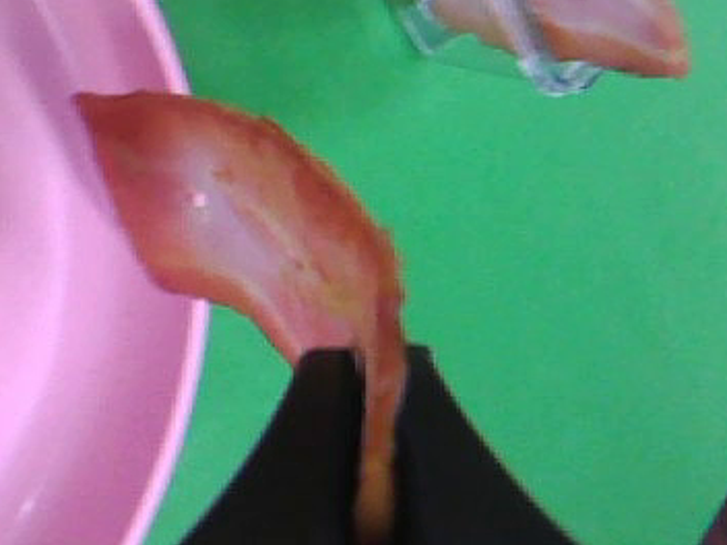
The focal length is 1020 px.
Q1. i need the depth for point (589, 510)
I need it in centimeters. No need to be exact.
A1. Approximately 35 cm.

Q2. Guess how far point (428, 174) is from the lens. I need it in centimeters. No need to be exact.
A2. Its depth is about 28 cm.

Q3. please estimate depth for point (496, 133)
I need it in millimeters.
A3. The camera is 294 mm from point (496, 133).

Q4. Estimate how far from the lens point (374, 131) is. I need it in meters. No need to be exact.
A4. I'd say 0.26 m.

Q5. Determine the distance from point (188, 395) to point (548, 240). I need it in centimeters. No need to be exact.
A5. Close to 15 cm.

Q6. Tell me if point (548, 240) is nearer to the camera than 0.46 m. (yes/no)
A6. yes

